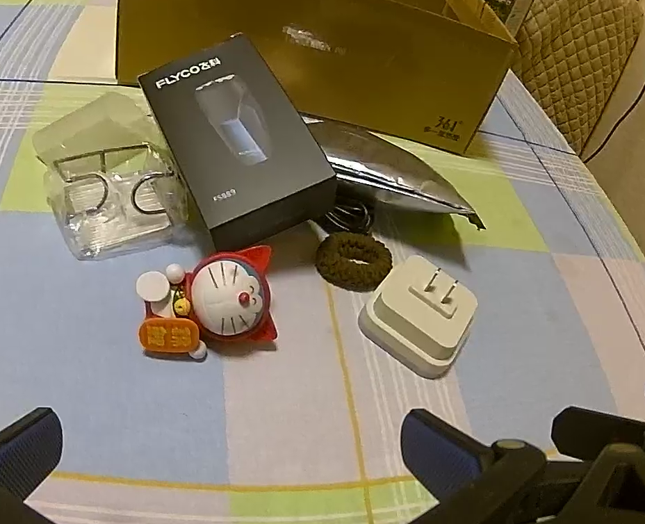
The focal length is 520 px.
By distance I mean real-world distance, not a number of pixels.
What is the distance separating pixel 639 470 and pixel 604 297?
39.7cm

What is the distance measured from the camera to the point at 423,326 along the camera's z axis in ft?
0.970

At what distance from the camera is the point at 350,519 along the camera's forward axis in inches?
9.32

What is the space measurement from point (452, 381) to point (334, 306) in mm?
88

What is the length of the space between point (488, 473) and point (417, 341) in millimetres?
214

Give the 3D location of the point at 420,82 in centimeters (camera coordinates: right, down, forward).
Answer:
(8.9, -15.5, 42.8)

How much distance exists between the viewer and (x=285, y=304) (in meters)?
0.312

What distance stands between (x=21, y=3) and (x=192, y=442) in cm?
54.1

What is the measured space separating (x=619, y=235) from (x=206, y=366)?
0.464 meters

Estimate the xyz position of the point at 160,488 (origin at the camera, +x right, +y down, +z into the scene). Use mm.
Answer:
(-73, 107, 218)

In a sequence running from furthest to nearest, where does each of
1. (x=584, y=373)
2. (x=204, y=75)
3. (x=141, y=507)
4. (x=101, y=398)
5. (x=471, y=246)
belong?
(x=471, y=246) → (x=584, y=373) → (x=204, y=75) → (x=101, y=398) → (x=141, y=507)

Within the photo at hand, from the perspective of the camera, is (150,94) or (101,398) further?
(150,94)

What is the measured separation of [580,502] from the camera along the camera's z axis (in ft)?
0.235

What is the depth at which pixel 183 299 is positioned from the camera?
0.255m

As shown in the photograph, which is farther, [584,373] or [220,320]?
[584,373]

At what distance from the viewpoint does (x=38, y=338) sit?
0.806 ft

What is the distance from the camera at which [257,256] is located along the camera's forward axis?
27.5cm

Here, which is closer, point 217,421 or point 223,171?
point 217,421

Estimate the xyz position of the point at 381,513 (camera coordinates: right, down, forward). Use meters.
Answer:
(0.035, 0.128, 0.243)

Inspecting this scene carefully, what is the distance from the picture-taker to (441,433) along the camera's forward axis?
118 mm

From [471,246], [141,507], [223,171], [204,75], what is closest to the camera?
[141,507]

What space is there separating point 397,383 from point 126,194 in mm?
200

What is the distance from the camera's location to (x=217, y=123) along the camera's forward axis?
294 millimetres
